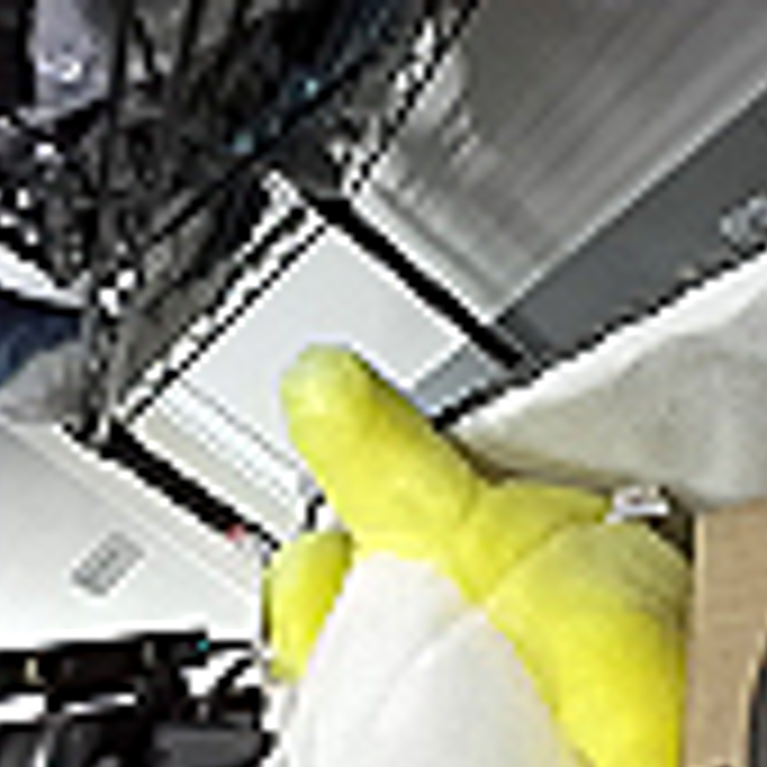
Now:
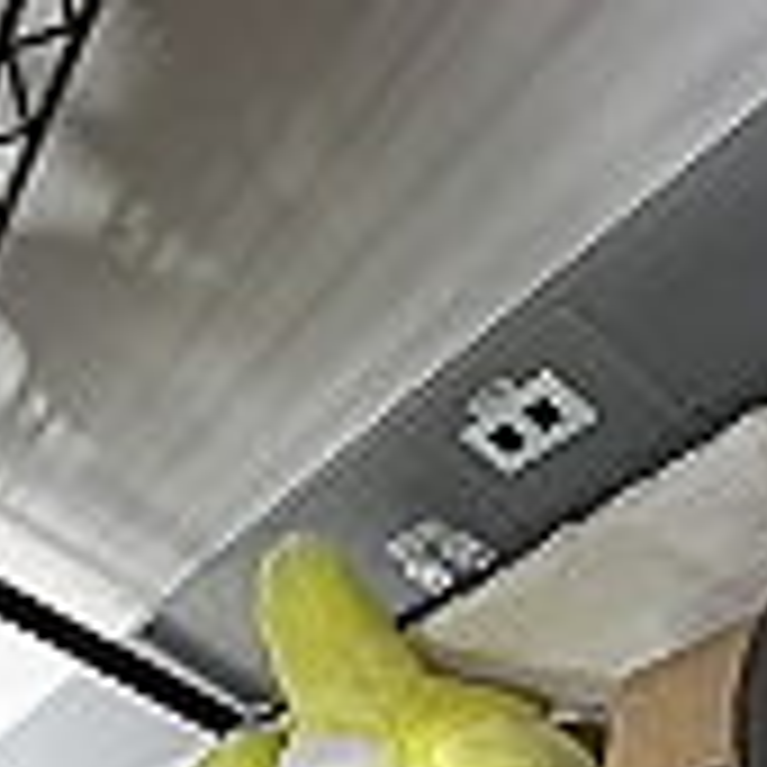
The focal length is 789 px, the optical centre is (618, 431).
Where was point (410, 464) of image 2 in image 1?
[758, 142]
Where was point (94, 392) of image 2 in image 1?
[507, 111]
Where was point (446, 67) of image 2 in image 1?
out of view
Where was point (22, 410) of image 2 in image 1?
[449, 129]
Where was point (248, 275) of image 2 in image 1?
out of view
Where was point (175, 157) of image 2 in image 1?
out of view
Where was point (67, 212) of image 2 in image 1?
out of view
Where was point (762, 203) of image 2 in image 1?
out of view
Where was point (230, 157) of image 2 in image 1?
out of view
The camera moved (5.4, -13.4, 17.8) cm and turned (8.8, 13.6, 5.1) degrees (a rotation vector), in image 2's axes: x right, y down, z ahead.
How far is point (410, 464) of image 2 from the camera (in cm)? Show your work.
Same point in image 1: (758, 142)
Lens distortion: small
With the camera's turn undone = (758, 142) rotated by (-8.8, -13.6, -5.1) degrees = (548, 273)
Disparity in y = 273 - 464 = -191 px
Pixels from centre = 273 - 431 = -158 px
Depth = (focal length * move down - pixels from centre * move ahead) / disparity = (789 * (-13.4) - (-158) * 17.8) / (-191) = (-10572.6 - (-2812.4)) / (-191) = -7760.2 / (-191) = 40.6 cm
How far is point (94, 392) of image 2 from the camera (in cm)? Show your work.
Same point in image 1: (507, 111)
Lens distortion: small
With the camera's turn undone = (507, 111) rotated by (-8.8, -13.6, -5.1) degrees = (292, 248)
Disparity in x = 292 - 94 = 198 px
Pixels from centre = 292 - 618 = -326 px
Depth = (focal length * move right - pixels from centre * move ahead) / disparity = (789 * 5.4 - (-326) * 17.8) / 198 = (4260.6 - (-5802.8)) / 198 = 10063.4 / 198 = 50.8 cm
